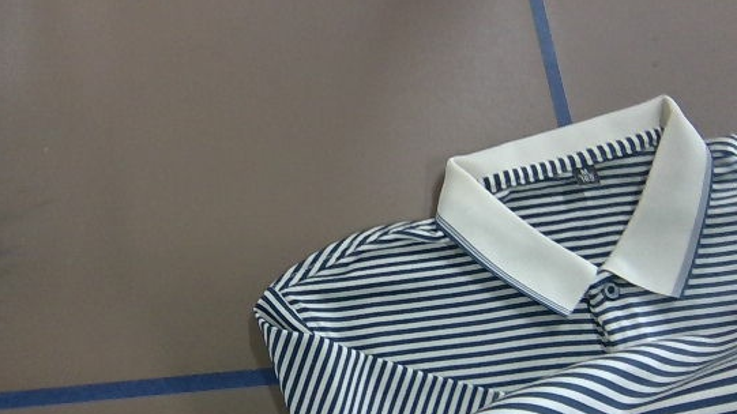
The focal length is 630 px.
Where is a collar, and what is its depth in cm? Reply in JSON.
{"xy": [653, 253], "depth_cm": 40.3}
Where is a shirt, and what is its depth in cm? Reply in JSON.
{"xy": [506, 368], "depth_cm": 38.5}
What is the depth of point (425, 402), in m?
0.376
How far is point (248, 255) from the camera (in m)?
0.403
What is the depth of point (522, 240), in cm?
39.9
